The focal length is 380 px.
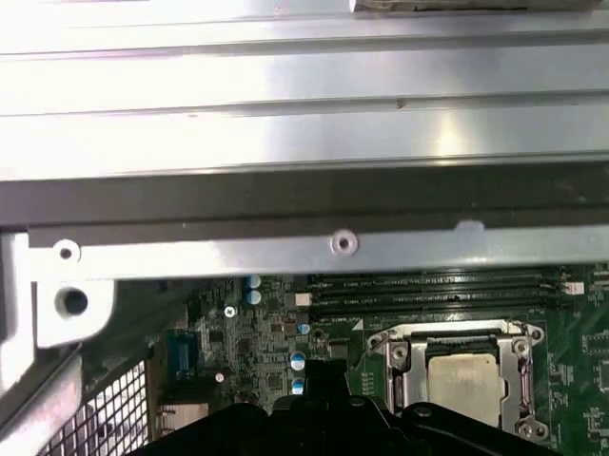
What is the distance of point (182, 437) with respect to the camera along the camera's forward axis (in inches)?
3.67

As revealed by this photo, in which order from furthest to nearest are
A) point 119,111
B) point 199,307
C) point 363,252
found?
point 119,111
point 199,307
point 363,252

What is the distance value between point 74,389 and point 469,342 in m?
0.20

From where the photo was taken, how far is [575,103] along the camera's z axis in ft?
0.81

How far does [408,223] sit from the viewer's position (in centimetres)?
6.8

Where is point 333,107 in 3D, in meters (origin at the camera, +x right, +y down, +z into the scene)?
(0.020, -0.081, 0.246)

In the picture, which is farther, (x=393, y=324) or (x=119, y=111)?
(x=119, y=111)

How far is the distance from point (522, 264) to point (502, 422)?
18.7cm

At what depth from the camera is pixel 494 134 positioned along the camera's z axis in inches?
9.77

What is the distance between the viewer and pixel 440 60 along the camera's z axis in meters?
0.24

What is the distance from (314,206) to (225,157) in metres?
0.19

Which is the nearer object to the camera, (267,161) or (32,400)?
(32,400)

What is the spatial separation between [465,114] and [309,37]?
0.374 ft

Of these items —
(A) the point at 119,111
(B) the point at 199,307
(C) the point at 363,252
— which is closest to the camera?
(C) the point at 363,252

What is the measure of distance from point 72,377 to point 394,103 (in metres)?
0.23

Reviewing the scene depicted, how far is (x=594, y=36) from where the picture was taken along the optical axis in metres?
0.24

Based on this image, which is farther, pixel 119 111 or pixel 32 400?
pixel 119 111

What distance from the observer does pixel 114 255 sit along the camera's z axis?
6.8cm

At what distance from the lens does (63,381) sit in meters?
0.08

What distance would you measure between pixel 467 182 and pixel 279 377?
0.18 meters

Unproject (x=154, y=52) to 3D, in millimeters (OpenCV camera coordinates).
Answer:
(-95, -116, 242)

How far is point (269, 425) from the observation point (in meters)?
0.10

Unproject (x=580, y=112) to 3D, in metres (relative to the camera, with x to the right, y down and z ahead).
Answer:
(0.185, -0.079, 0.247)
